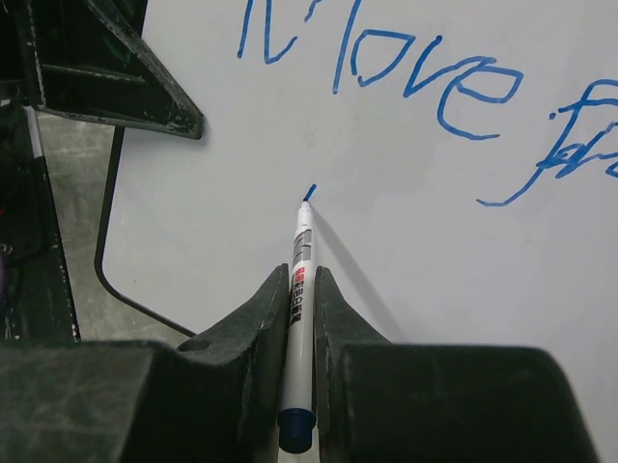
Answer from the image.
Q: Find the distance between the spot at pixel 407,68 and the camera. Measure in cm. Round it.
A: I'd say 18 cm.
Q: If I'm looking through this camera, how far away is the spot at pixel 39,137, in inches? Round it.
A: The spot at pixel 39,137 sits about 18 in away.
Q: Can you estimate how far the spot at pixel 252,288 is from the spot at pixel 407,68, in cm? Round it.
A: ~16 cm
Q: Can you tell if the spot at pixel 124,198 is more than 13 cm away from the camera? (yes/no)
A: Yes.
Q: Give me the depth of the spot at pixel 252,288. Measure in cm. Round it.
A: About 25 cm from the camera.
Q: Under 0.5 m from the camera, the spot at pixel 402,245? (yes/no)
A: Yes.
